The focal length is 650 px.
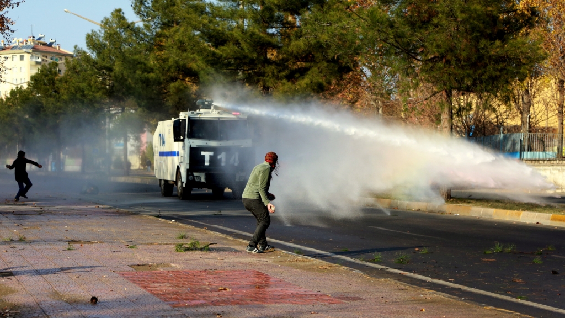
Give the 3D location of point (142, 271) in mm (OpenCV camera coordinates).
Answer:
(-1621, 1303, 7543)

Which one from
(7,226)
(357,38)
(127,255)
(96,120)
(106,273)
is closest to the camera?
(106,273)

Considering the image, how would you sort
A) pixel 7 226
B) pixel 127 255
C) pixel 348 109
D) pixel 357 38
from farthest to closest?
pixel 348 109, pixel 357 38, pixel 7 226, pixel 127 255

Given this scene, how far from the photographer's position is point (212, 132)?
21812mm

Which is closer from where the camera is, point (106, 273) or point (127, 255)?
point (106, 273)

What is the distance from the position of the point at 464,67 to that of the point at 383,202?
490cm

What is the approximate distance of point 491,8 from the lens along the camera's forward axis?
706 inches

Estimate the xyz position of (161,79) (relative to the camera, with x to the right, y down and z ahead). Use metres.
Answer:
(-6.34, -4.15, 34.22)

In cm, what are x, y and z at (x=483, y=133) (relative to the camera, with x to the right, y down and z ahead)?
(1015, -130, 3306)

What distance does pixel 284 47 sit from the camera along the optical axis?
28.7 meters

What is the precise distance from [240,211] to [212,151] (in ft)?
15.1

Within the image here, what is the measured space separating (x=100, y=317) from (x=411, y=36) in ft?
48.0

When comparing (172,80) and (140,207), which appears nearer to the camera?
(140,207)

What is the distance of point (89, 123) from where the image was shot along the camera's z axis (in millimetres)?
54031

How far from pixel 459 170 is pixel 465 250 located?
344 inches

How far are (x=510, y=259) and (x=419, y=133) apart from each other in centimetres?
1255

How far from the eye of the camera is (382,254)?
9938mm

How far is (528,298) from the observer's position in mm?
6906

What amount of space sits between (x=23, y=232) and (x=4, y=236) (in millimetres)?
576

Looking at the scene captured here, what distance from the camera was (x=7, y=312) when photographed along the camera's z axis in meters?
5.45

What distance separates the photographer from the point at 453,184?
19969mm

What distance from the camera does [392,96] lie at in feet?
107

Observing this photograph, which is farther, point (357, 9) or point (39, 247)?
point (357, 9)
